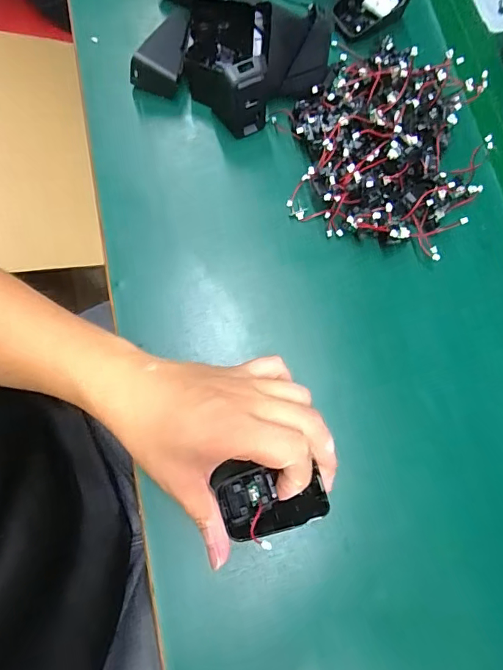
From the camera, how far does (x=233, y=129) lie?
0.411m

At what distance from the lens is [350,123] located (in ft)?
1.196

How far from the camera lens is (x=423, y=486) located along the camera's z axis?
386mm

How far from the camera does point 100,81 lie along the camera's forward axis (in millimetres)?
406

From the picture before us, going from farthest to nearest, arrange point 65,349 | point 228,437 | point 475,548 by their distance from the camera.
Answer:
point 475,548 → point 65,349 → point 228,437

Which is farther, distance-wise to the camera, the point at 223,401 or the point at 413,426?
the point at 413,426

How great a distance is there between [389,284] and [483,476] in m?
0.166

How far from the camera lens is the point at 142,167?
40.1cm

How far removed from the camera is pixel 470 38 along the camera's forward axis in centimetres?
43.5

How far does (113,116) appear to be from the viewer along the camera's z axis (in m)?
0.408

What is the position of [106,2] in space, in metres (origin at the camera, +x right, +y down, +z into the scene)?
(-0.144, -0.329, 0.430)

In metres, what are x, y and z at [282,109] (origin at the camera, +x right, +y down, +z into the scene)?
(0.028, -0.198, 0.393)

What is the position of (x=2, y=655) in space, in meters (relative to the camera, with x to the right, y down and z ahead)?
(-0.134, 0.171, 0.261)

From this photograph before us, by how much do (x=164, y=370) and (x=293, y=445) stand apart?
0.101m

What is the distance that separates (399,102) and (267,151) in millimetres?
114

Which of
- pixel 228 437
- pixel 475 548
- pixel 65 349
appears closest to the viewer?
pixel 228 437

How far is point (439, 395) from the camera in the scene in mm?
380

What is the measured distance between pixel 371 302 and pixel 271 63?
21.8 centimetres

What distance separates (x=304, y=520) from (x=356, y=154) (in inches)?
10.99

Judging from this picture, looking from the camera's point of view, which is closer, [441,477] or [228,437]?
[228,437]

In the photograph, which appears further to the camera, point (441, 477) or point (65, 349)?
point (441, 477)

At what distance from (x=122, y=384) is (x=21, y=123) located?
20.72 inches

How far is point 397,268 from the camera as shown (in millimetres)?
386
